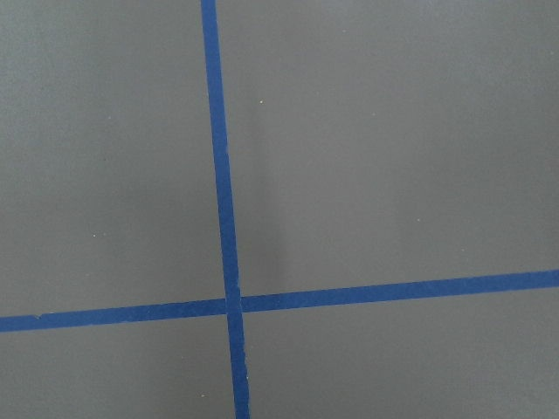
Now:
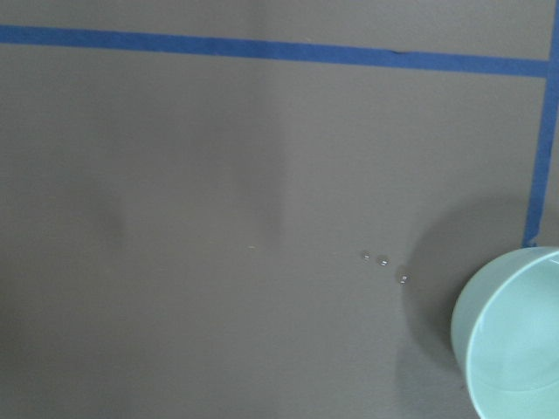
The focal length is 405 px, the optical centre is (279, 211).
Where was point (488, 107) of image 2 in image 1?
out of view
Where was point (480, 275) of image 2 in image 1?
out of view
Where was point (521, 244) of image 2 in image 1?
out of view
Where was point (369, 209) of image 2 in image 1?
out of view
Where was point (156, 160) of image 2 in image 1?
[521, 392]
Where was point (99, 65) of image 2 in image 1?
[450, 308]
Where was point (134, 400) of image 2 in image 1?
out of view
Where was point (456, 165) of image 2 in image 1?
out of view
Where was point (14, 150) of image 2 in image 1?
[377, 400]
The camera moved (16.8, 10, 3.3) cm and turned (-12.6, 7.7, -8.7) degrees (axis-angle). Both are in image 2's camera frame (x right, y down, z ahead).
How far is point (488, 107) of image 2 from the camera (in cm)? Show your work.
Same point in image 1: out of view, so can't triangulate
Estimated depth ≈ 24.2 cm
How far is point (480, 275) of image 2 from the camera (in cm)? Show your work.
Same point in image 1: out of view, so can't triangulate
Estimated depth ≈ 24.1 cm
